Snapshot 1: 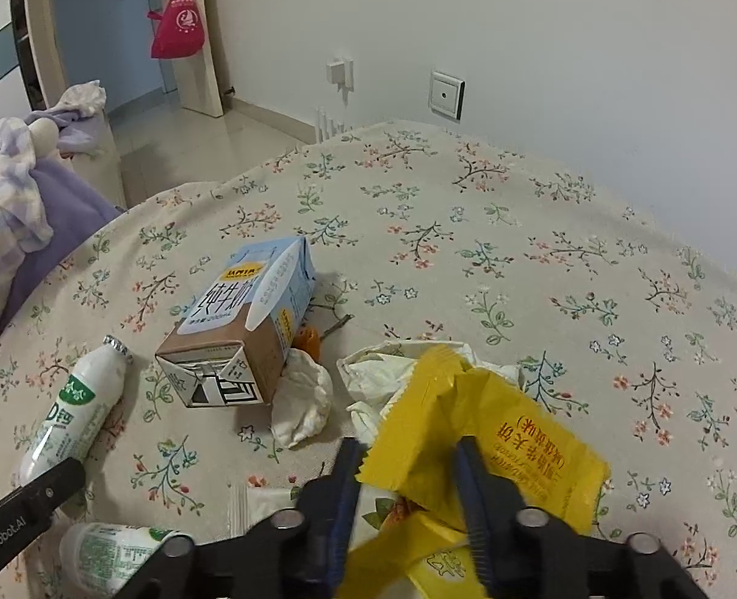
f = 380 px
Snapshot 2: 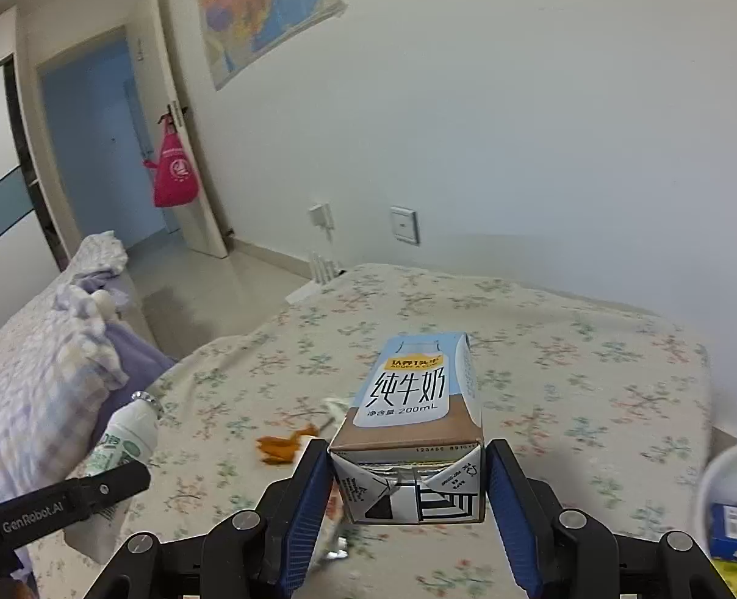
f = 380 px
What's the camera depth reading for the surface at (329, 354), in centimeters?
47.5
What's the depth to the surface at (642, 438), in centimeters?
25.1
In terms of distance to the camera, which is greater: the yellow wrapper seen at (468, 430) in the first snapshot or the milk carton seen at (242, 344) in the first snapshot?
milk carton
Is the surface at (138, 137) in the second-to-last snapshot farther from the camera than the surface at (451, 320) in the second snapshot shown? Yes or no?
Yes
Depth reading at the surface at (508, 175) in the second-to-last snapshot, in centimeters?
32.3
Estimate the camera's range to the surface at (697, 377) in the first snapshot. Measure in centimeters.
17.9
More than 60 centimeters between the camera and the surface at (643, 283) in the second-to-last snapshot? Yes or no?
No
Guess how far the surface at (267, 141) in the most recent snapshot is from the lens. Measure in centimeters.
129.6
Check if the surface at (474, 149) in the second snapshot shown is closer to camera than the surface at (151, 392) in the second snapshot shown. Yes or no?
No
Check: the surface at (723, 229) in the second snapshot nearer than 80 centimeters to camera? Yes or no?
Yes
